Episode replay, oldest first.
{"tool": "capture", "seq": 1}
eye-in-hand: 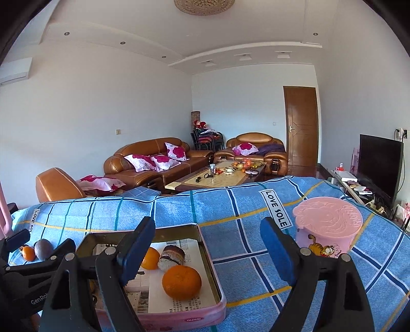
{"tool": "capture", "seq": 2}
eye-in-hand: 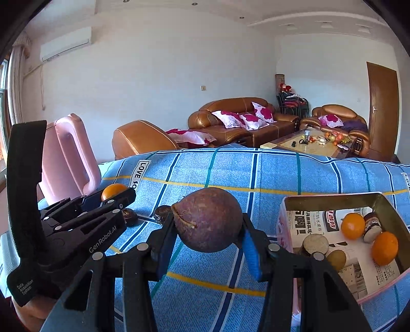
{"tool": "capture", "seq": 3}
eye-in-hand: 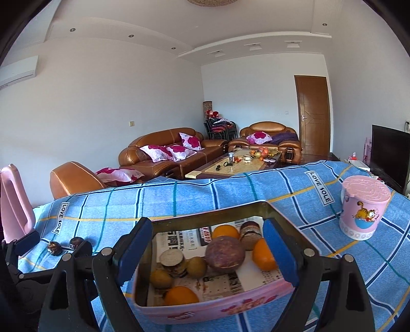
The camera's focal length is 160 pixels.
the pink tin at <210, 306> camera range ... 0.10 m
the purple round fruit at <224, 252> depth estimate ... 0.16 m
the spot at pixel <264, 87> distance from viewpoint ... 3.46 m
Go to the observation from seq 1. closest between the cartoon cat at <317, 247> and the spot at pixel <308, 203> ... The cartoon cat at <317, 247>
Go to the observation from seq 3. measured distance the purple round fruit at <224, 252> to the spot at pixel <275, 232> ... 0.09 m
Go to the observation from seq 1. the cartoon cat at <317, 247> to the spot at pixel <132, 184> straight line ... 1.91 m
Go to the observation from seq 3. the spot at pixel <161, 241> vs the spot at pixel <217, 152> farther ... The spot at pixel <217, 152>
